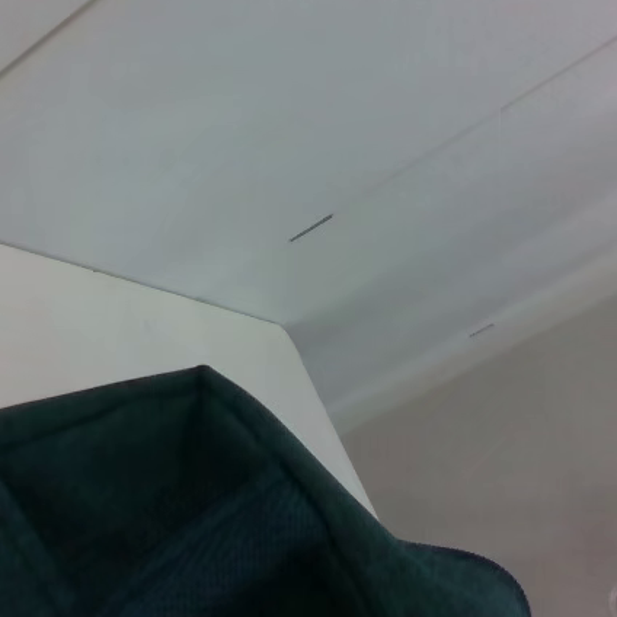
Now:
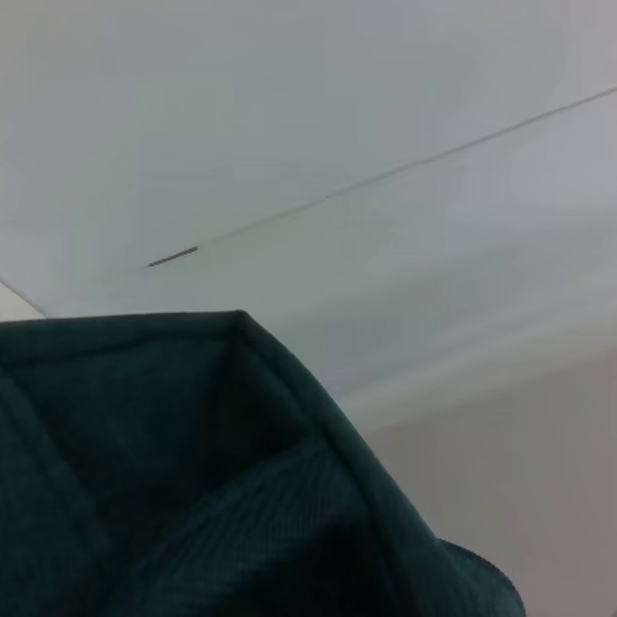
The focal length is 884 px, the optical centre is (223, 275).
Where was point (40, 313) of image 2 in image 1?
[199, 302]
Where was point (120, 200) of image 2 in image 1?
[238, 203]
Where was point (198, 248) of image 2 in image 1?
[332, 215]
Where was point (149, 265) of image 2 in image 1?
[286, 243]
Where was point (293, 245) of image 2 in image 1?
[425, 191]
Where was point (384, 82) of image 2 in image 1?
[470, 39]
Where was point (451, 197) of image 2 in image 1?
[586, 108]
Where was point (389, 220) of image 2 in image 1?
[522, 145]
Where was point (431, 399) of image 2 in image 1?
out of view
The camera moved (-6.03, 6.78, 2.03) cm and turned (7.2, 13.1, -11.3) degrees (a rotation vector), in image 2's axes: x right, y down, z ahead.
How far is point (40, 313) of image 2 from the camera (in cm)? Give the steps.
Same point in image 1: (199, 302)
Lens distortion: small
Corrected for the turn = (199, 302) rotated by (-7.2, -13.1, 11.3) degrees = (-25, 391)
Disparity in y = 391 - 313 = 78 px
Pixels from centre = 391 - 275 = 116 px
Depth = (focal length * move down - pixels from centre * move ahead) / disparity = (884 * 6.78 - 116 * 2.03) / 78 = (5993.52 - 235.48) / 78 = 5758.04 / 78 = 73.8 cm
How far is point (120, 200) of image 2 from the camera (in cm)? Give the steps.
Same point in image 1: (238, 203)
Lens distortion: small
Corrected for the turn = (238, 203) rotated by (-7.2, -13.1, 11.3) degrees = (37, 298)
Disparity in y = 298 - 200 = 98 px
Pixels from centre = 298 - 275 = 23 px
Depth = (focal length * move down - pixels from centre * move ahead) / disparity = (884 * 6.78 - 23 * 2.03) / 98 = (5993.52 - 46.69) / 98 = 5946.83 / 98 = 60.7 cm
